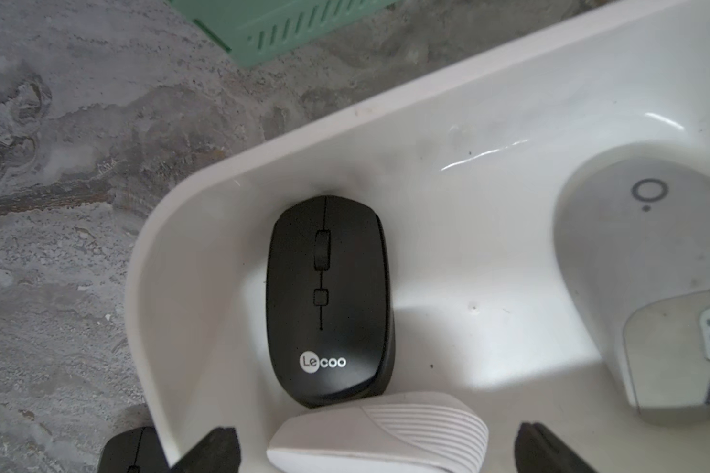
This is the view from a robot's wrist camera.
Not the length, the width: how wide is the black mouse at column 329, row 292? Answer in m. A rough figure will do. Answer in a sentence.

The black mouse at column 329, row 292 has a width of 0.05 m.

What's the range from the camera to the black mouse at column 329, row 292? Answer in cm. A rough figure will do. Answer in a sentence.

Along the camera's viewing axis, the black mouse at column 329, row 292 is 14 cm out.

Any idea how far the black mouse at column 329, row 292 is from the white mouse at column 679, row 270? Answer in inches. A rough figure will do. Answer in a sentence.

The 3D distance between the black mouse at column 329, row 292 and the white mouse at column 679, row 270 comes to 5 in.

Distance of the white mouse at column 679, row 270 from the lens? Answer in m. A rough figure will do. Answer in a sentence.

In camera coordinates, the white mouse at column 679, row 270 has a depth of 0.11 m.

